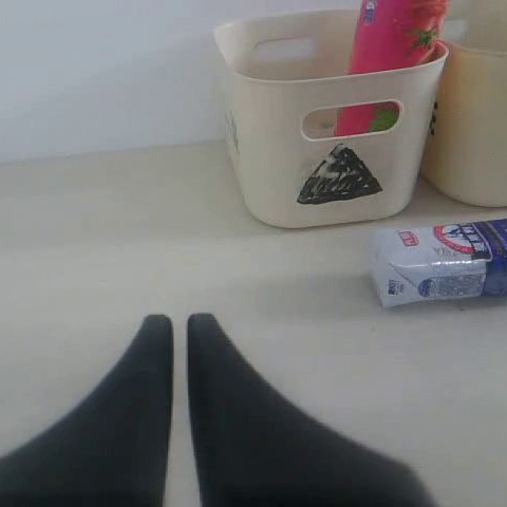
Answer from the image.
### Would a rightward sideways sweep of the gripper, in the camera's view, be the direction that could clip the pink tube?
Yes.

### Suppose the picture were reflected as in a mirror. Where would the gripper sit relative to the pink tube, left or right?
Right.

